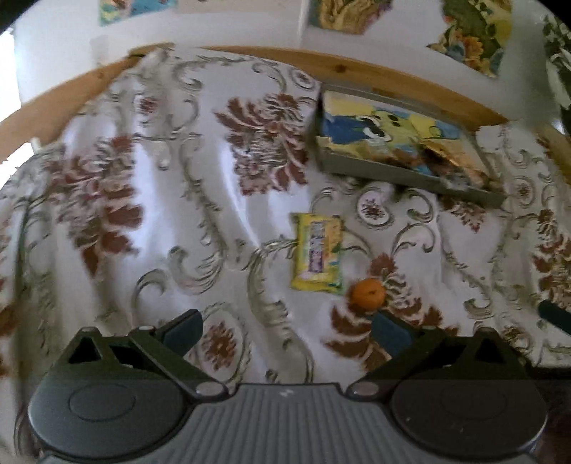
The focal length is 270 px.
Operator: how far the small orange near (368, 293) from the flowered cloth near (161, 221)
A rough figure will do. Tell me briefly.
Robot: I'd say 24 cm.
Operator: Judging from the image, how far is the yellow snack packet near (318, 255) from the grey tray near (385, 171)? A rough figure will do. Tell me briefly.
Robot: That's roughly 17 cm.
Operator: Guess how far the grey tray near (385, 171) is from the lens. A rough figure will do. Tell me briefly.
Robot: It's about 36 cm away.
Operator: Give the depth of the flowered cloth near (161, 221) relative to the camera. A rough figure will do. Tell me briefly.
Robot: I'd estimate 26 cm.
